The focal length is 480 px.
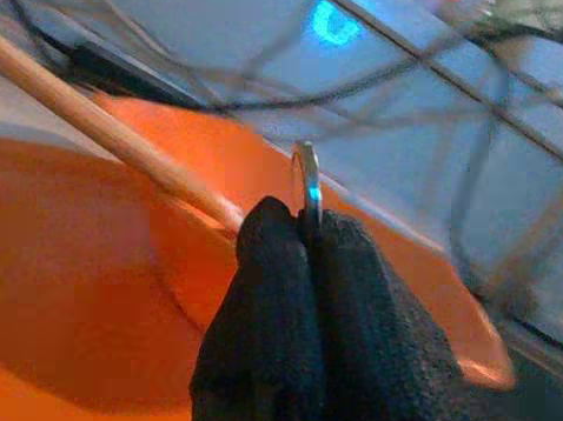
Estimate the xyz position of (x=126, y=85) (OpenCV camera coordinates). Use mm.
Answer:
(-143, -116, 433)

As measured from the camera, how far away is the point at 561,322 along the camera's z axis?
0.632 m

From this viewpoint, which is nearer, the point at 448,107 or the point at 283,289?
the point at 283,289

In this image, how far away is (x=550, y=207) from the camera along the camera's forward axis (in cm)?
57.7

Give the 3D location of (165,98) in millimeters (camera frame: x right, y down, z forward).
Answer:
(-111, -107, 449)

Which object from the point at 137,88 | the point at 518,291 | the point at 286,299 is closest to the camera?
the point at 286,299

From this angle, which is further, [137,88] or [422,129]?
[422,129]

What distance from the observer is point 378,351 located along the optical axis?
0.062 meters

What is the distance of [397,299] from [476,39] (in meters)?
0.503

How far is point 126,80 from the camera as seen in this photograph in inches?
17.06

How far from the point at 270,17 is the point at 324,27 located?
0.188 ft

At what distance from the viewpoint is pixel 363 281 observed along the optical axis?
0.232ft

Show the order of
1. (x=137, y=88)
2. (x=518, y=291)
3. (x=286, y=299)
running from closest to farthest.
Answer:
(x=286, y=299), (x=137, y=88), (x=518, y=291)

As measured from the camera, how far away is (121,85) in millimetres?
431

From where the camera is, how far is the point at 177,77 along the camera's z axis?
49.2cm

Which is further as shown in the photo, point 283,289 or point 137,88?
point 137,88

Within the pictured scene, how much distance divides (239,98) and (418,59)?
19.5 cm

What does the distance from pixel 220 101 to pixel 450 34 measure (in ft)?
0.811

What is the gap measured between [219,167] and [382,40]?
1.028ft

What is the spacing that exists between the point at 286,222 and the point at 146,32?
17.87 inches

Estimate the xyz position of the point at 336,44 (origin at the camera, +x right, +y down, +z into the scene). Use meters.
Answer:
(0.058, -0.175, 0.495)

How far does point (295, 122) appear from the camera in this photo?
525 mm

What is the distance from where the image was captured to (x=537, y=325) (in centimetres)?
62.3
